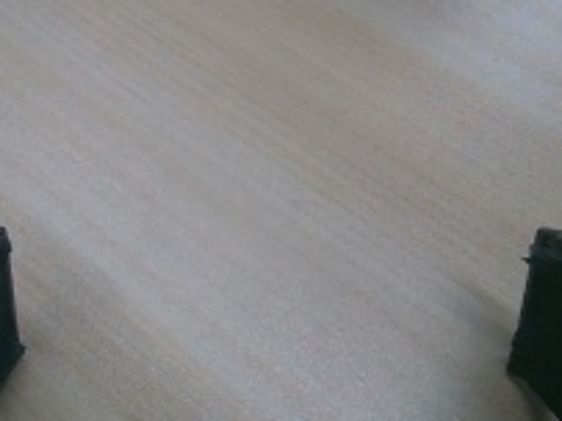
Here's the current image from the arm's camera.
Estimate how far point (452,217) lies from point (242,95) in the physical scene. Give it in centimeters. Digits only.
4.9
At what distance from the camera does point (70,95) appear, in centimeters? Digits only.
12.2
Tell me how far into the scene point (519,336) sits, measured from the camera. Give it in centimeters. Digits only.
10.1
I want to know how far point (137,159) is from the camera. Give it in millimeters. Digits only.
117
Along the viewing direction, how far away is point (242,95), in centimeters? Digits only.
12.7
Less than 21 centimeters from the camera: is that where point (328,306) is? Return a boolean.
true
